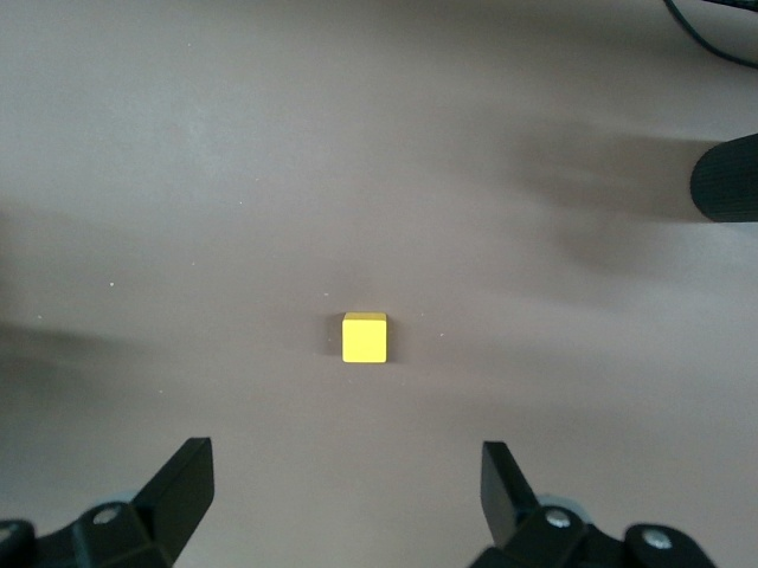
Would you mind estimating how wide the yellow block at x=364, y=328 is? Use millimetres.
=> Roughly 50mm.
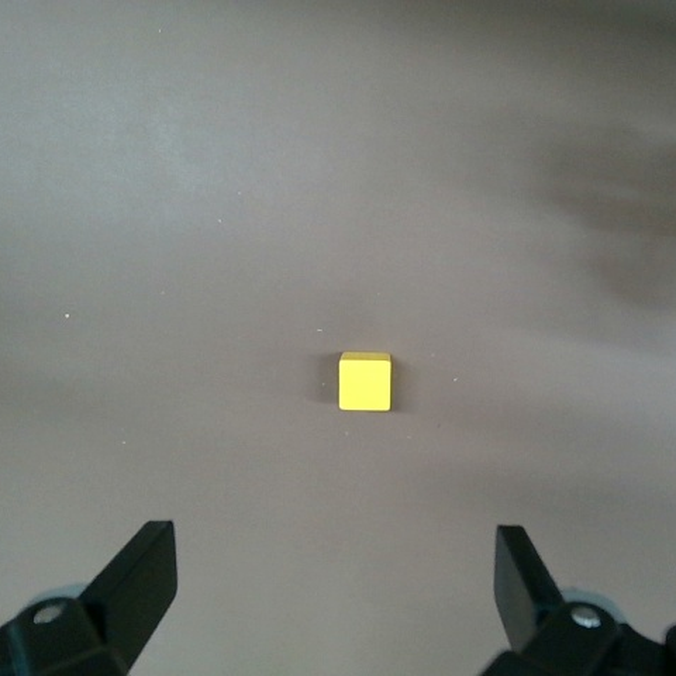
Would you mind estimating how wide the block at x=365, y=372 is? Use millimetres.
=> Roughly 49mm.
